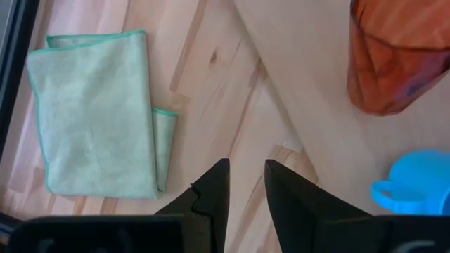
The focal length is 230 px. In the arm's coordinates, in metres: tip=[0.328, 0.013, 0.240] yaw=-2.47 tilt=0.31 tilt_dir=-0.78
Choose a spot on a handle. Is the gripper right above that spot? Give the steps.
Handle: pixel (405, 202)
Spot straight below the gripper: (240, 135)
Offset right in the image: about 0.161 m
Offset up in the image: about -0.058 m
Image right, in the arm's axes = (cos(yaw), sin(yaw)) = (cos(-2.47), sin(-2.47)) = (-0.783, -0.622)
Image up, in the arm's axes = (-sin(yaw), cos(yaw)) = (0.622, -0.783)
Move = offset right * image right + offset up * image up = 0.161 * (-0.783, -0.622) + (-0.058) * (0.622, -0.783) = (-0.162, -0.055) m
Goal = tip + move = (0.328, 0.013) + (-0.162, -0.055) = (0.166, -0.042) m
Distance to move = sqrt((-0.162)^2 + (-0.055)^2) = 0.171 m
Lined up (within 0.02 m)? 0.171 >= 0.02, so no
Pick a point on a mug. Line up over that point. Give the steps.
Mug: pixel (415, 192)
Spot straight below the gripper: (240, 135)
Offset right in the image: about 0.181 m
Offset up in the image: about -0.052 m
Image right, in the arm's axes = (cos(yaw), sin(yaw)) = (cos(-2.47), sin(-2.47)) = (-0.783, -0.622)
Image up, in the arm's axes = (-sin(yaw), cos(yaw)) = (0.622, -0.783)
Move = offset right * image right + offset up * image up = 0.181 * (-0.783, -0.622) + (-0.052) * (0.622, -0.783) = (-0.174, -0.072) m
Goal = tip + move = (0.328, 0.013) + (-0.174, -0.072) = (0.154, -0.059) m
Distance to move = sqrt((-0.174)^2 + (-0.072)^2) = 0.188 m
Lined up to begin with (within 0.02 m)? 0.188 >= 0.02, so no
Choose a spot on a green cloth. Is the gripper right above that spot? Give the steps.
Green cloth: pixel (107, 136)
Spot straight below the gripper: (240, 135)
Offset right in the image: about -0.201 m
Offset up in the image: about -0.001 m
Image right, in the arm's axes = (cos(yaw), sin(yaw)) = (cos(-2.47), sin(-2.47)) = (-0.783, -0.622)
Image up, in the arm's axes = (-sin(yaw), cos(yaw)) = (0.622, -0.783)
Move = offset right * image right + offset up * image up = -0.201 * (-0.783, -0.622) + (-0.001) * (0.622, -0.783) = (0.157, 0.126) m
Goal = tip + move = (0.328, 0.013) + (0.157, 0.126) = (0.485, 0.139) m
Distance to move = sqrt(0.157^2 + 0.126^2) = 0.201 m
Lined up (within 0.02 m)? 0.201 >= 0.02, so no
